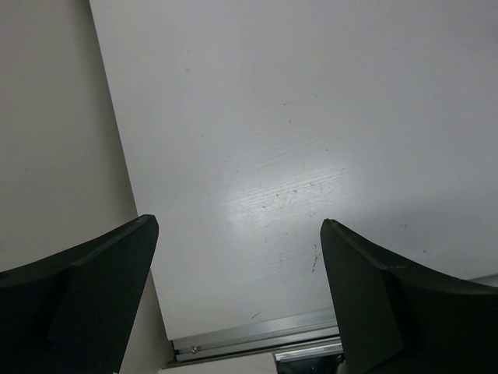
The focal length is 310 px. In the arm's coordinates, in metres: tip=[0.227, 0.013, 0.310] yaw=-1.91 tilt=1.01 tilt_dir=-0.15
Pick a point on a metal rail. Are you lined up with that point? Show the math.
Metal rail: pixel (257, 335)
Where the gripper would land if it went straight down: (306, 222)
Offset right in the image ~ -0.074 m
Offset up in the image ~ -0.165 m
Image right, in the arm's axes = (cos(yaw), sin(yaw)) = (cos(-1.91), sin(-1.91)) = (-0.333, -0.943)
Image up, in the arm's axes = (-sin(yaw), cos(yaw)) = (0.943, -0.333)
Move = offset right * image right + offset up * image up = -0.074 * (-0.333, -0.943) + (-0.165) * (0.943, -0.333) = (-0.131, 0.125) m
New position = tip + move = (0.227, 0.013) + (-0.131, 0.125) = (0.096, 0.138) m
Distance to move = sqrt((-0.131)**2 + 0.125**2) = 0.181 m
Lined up (within 0.02 m)? 0.181 >= 0.02, so no
